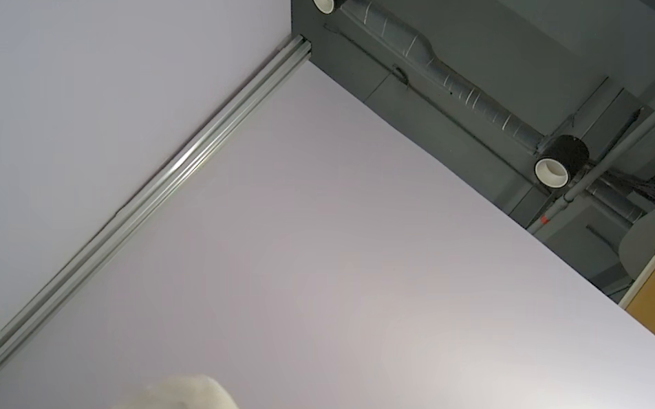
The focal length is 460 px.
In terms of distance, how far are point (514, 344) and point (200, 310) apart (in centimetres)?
45.7

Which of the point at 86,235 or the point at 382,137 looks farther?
the point at 382,137

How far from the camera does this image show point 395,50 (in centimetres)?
202.6

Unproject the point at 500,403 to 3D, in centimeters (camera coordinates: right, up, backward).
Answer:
(24.1, -26.3, -62.9)

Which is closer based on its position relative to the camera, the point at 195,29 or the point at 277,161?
the point at 195,29

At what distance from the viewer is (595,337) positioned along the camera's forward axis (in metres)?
0.675

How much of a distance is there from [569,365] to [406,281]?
0.828ft

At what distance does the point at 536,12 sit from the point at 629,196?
736 mm

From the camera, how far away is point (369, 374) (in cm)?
63.5

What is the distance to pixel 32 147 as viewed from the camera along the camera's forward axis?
20.24 inches

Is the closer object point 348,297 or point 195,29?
point 195,29

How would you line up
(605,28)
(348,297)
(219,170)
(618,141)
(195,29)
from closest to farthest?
(195,29), (348,297), (219,170), (605,28), (618,141)

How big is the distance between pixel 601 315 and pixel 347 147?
1.452 feet

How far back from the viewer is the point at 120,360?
2.043 ft

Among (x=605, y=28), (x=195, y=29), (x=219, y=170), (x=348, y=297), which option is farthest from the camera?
(x=605, y=28)

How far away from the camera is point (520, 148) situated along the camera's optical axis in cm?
198.8

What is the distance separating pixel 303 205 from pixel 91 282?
33.8 cm

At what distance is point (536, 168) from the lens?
5.942 ft

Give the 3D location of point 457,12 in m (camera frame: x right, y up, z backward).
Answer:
(0.507, 0.690, -2.083)

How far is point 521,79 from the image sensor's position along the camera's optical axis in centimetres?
202.0

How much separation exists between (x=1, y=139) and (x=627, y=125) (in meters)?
2.063

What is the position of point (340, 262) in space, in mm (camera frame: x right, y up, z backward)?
(18, -86, -696)

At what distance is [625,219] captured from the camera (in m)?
1.889
